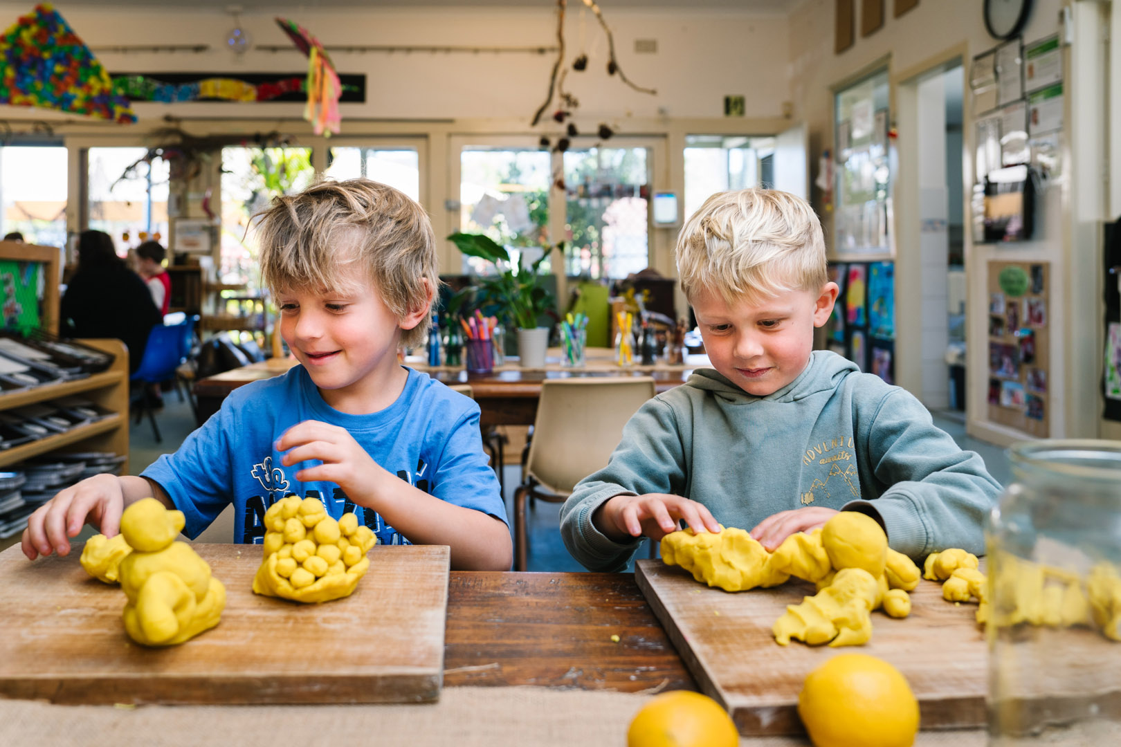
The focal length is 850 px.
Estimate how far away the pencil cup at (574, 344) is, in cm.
303.5
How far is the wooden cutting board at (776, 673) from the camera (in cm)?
59.5
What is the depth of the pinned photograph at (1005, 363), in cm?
461.7
